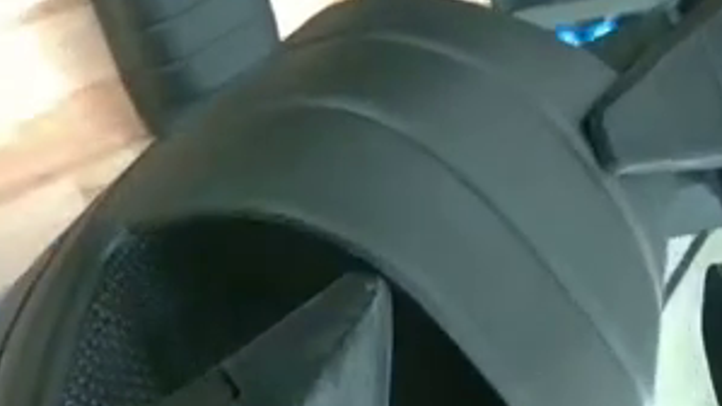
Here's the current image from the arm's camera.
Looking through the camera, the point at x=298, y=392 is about 73 mm away.
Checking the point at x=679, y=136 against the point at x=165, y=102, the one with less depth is the point at x=679, y=136.
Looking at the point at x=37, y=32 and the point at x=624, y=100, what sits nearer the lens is the point at x=624, y=100.
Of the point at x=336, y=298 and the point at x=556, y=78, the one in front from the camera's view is the point at x=336, y=298.
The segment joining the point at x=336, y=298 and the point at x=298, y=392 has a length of 23 mm.
